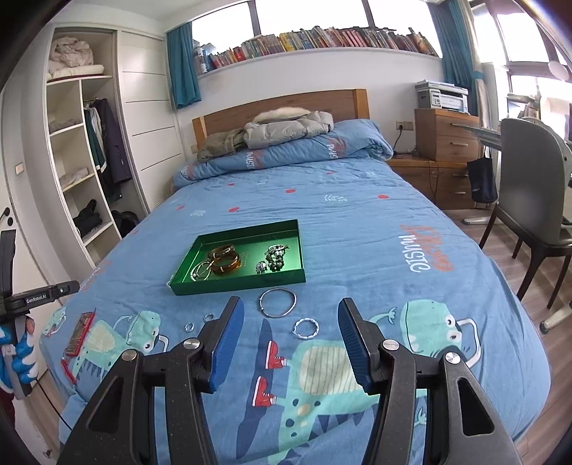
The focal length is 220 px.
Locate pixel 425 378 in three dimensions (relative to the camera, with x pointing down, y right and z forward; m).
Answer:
(0.051, 0.051, 0.061)

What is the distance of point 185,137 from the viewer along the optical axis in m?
1.835

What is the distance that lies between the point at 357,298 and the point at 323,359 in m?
0.133

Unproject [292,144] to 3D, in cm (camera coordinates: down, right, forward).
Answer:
(-65.0, 0.8, 134.2)

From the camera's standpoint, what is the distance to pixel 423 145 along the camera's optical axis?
1.512m

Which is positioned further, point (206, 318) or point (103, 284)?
point (103, 284)

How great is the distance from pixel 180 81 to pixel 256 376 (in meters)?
2.293

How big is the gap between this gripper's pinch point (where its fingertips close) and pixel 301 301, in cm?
26.7

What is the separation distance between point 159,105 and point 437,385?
7.530 feet

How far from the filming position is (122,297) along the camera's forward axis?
1.537ft

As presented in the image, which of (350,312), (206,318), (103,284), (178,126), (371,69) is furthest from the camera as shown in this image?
(178,126)

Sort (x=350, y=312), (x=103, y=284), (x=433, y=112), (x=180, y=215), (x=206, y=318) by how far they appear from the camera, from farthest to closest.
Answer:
(x=433, y=112), (x=180, y=215), (x=103, y=284), (x=206, y=318), (x=350, y=312)

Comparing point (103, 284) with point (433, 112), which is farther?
point (433, 112)

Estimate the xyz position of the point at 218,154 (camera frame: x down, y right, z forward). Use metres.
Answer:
(-0.625, -0.506, 1.395)

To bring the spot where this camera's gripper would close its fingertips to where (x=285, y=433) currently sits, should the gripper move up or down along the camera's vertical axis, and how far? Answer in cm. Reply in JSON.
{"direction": "down", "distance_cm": 20.0}

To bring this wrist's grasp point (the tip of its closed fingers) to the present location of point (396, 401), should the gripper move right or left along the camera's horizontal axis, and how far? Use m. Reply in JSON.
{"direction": "right", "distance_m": 0.031}

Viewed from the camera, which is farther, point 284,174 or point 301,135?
point 301,135

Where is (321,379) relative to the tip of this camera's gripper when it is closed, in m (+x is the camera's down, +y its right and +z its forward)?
(0.150, 0.041, 0.133)

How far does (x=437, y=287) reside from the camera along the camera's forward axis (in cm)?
34.2

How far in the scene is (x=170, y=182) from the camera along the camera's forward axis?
174.3 centimetres

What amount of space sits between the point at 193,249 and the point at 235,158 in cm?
102.2

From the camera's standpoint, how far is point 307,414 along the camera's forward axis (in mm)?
218

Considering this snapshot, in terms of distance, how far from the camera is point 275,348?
313 mm

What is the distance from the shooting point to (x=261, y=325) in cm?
35.2

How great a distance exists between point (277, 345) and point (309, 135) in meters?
1.338

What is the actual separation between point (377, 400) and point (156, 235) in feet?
2.938

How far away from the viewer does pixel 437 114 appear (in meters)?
1.161
